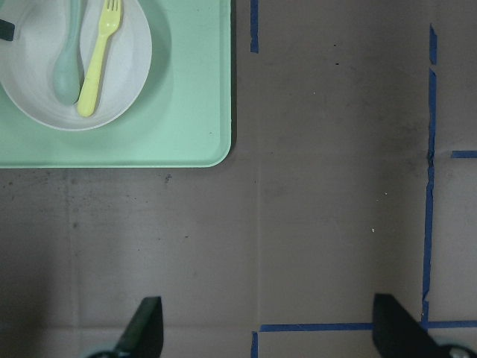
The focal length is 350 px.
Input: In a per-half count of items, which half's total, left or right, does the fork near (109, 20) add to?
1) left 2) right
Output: 1
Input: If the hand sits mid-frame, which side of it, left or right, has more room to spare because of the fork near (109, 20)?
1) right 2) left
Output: 1
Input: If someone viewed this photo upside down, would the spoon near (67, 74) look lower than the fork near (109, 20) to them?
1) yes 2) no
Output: 2
